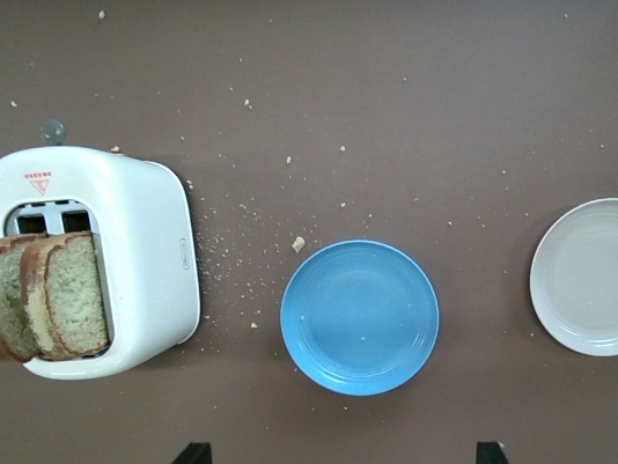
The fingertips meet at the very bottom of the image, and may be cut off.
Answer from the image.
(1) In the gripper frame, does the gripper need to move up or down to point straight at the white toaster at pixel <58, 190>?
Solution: up
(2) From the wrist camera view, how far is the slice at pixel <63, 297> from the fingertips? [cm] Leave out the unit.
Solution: 33.3
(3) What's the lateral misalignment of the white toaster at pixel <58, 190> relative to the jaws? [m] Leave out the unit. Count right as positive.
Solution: -0.279
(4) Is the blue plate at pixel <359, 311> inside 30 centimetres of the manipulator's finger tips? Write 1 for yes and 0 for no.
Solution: 0
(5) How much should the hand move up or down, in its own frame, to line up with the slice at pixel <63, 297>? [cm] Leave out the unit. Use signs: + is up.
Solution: 3.1
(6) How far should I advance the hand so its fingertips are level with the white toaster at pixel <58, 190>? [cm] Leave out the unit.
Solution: 25.3
